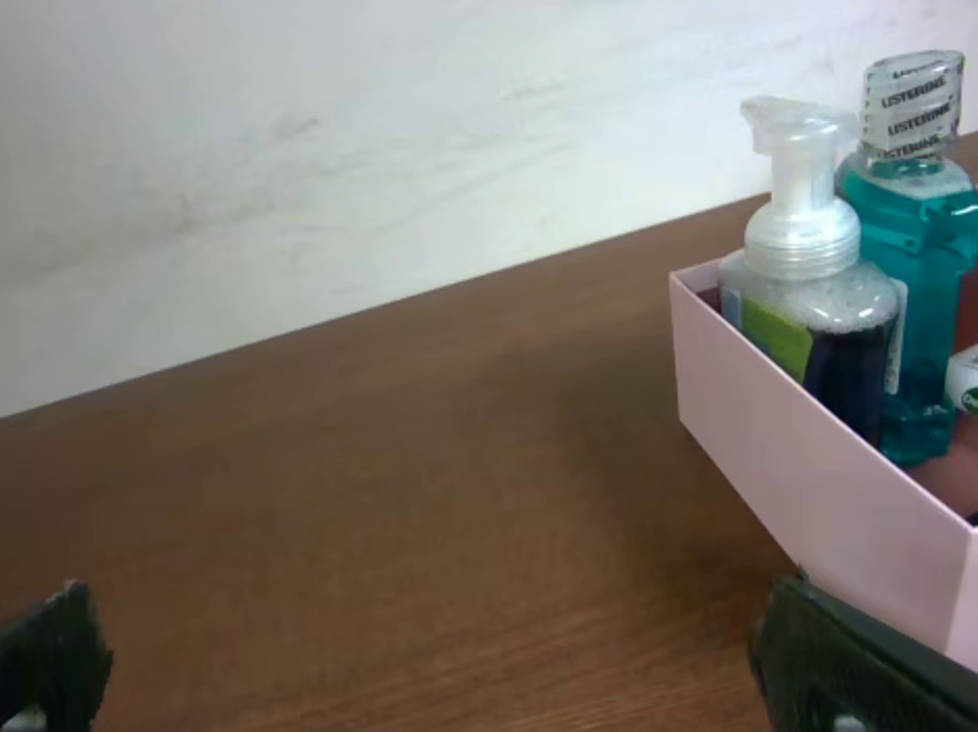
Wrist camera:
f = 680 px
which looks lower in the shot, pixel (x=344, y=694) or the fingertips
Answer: In the shot, pixel (x=344, y=694) appears lower than the fingertips.
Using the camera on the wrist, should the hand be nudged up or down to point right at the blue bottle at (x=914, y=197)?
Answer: The answer is up.
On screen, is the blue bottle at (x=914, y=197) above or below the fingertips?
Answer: The blue bottle at (x=914, y=197) appears above the fingertips in the photo.
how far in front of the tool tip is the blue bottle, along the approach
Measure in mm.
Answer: Around 188 mm forward.
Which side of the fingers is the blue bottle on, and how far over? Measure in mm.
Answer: For the blue bottle: 181 mm right.
